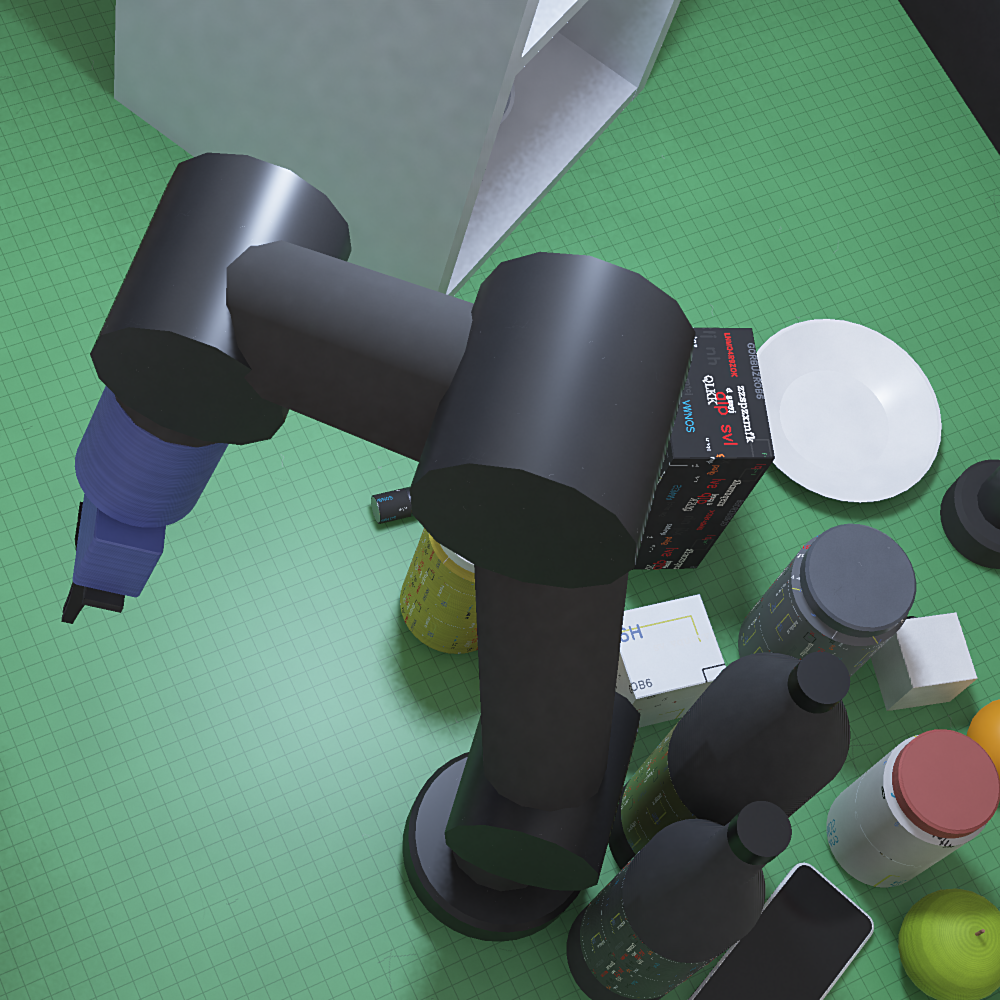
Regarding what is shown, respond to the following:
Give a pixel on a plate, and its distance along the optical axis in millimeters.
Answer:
(847, 410), 1484 millimeters

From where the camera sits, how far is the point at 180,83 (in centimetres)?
140.9

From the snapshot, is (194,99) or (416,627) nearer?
(416,627)

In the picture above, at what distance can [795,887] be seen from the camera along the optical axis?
4.288ft

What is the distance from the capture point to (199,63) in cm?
137.4

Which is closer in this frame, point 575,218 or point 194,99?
point 194,99

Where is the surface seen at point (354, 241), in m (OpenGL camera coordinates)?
(-0.107, 0.190, -1.422)

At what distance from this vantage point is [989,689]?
1.41 m

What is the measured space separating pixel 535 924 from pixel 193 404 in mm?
491

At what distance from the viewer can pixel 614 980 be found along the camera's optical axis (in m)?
1.20

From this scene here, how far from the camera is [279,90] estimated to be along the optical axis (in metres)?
1.34

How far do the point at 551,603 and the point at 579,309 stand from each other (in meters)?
0.15

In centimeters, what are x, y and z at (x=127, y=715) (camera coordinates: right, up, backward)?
(-24.7, -14.3, -127.8)

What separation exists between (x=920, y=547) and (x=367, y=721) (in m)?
0.44

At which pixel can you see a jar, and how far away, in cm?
(834, 598), 125.2 cm

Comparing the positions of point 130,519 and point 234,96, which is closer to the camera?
point 130,519

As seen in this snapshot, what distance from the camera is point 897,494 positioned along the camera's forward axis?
1437 millimetres

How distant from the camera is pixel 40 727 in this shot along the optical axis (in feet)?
4.14

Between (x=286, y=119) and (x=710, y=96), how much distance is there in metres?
0.41
